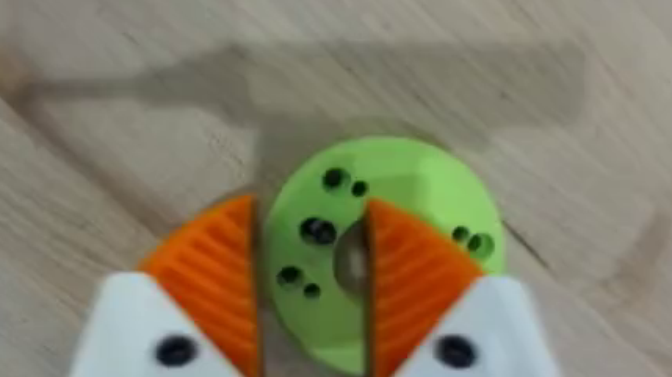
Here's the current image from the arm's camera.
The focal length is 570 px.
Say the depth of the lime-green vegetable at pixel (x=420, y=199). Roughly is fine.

20 cm

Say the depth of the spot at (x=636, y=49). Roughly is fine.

23 cm

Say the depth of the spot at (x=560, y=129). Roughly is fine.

23 cm

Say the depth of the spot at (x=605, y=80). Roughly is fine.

23 cm

